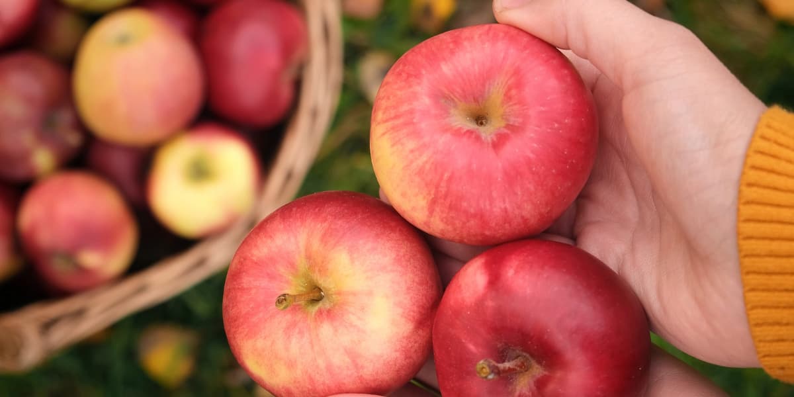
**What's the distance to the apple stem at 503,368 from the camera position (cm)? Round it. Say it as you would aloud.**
Thirty centimetres

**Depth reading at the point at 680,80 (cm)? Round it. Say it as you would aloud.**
Thirty-two centimetres

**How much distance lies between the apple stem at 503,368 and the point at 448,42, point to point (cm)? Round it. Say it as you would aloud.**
Twelve centimetres

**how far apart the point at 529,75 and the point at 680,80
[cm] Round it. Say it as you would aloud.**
Five centimetres

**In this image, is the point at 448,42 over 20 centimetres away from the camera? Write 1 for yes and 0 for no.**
1

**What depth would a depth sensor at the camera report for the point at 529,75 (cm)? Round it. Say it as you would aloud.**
Thirty-two centimetres

